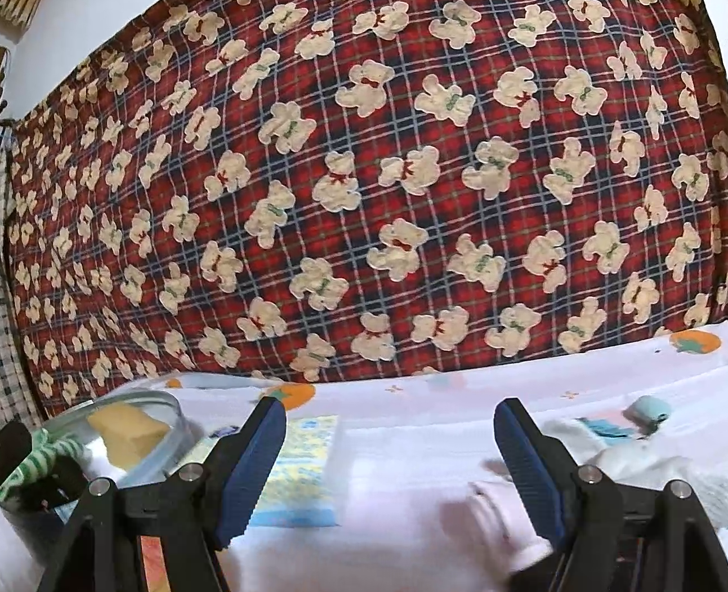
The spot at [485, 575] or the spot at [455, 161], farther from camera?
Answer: the spot at [455, 161]
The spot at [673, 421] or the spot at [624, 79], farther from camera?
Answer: the spot at [624, 79]
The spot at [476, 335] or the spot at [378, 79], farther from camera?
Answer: the spot at [476, 335]
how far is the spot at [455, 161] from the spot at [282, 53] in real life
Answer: 0.284m
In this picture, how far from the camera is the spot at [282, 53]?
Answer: 0.381m
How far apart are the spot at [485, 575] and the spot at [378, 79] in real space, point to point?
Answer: 0.487m
